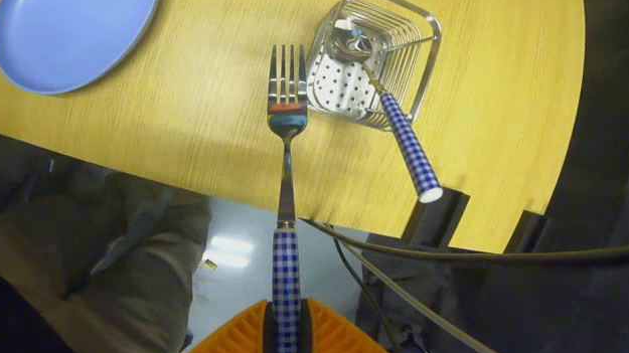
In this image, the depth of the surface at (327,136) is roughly 0.319m.
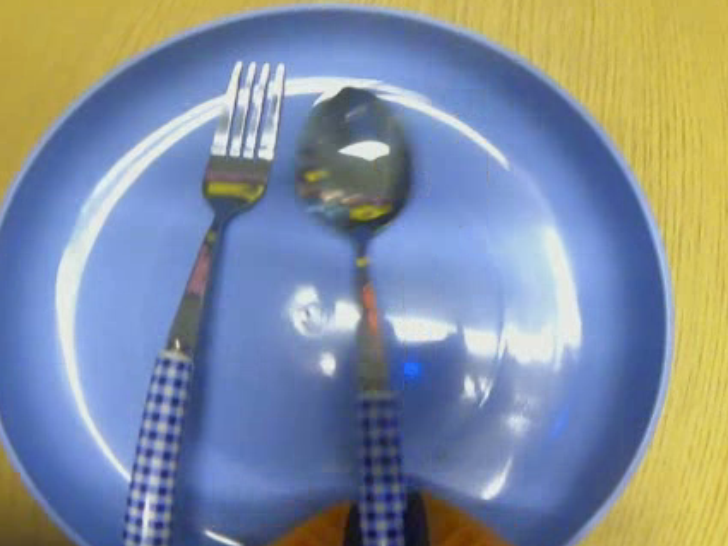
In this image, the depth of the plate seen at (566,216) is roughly 0.168m.
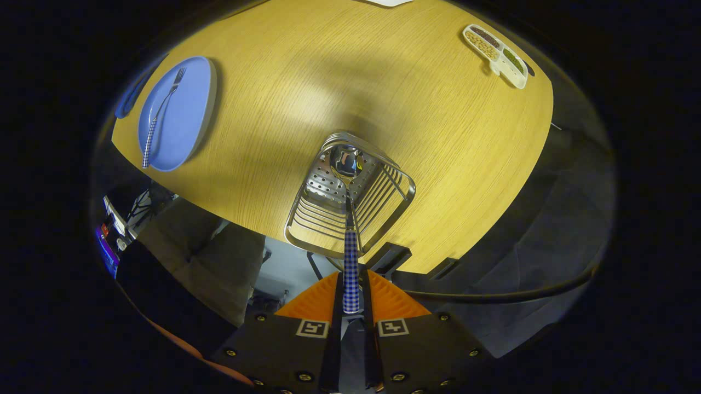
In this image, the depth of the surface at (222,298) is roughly 0.256m.
